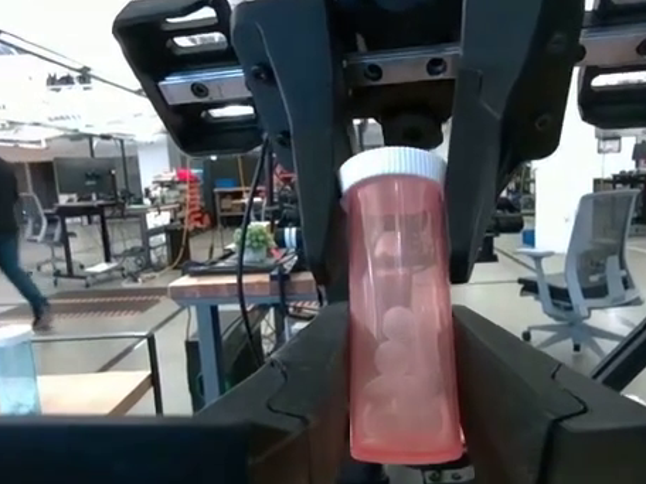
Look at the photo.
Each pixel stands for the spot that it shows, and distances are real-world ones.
how far the spot at pixel (354, 227) from the spot at pixel (381, 245) Looks like 1 cm.
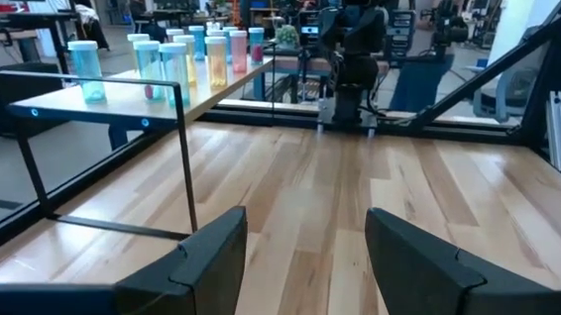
how far the spot at pixel (191, 242) from the spot at pixel (492, 187) Looks like 52 cm.
